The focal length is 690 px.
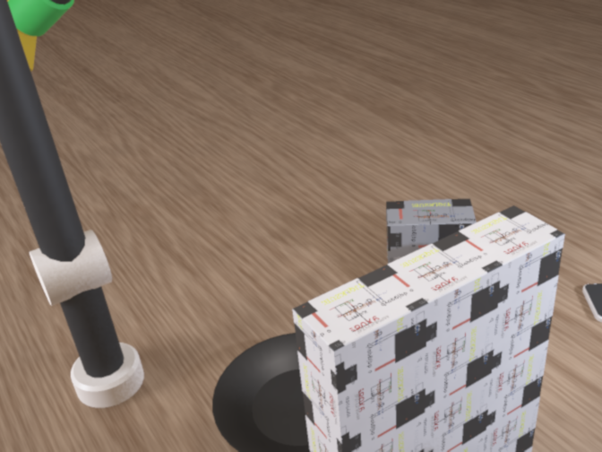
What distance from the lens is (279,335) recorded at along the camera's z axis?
84.0 cm

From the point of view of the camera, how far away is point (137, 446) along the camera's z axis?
74.9 cm

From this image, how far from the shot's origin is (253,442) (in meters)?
0.725

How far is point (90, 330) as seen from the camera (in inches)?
29.63

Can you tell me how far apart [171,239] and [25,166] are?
44.2 cm

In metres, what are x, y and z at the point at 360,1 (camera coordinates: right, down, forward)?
(0.177, -0.667, 2.047)

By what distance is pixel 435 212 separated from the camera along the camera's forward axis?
93.9cm

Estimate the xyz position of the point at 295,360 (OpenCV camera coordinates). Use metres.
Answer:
(-0.007, 0.161, 0.824)

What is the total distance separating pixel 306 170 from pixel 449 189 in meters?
0.254

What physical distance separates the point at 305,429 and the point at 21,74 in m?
0.454

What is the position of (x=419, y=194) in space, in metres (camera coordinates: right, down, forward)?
(0.194, -0.052, 1.126)

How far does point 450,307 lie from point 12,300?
71.4 cm

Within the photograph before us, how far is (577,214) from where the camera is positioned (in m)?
1.038

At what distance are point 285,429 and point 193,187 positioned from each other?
22.43 inches

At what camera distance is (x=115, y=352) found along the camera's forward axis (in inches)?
31.03

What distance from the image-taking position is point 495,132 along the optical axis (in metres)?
1.282

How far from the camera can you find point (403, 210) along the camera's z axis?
952 millimetres
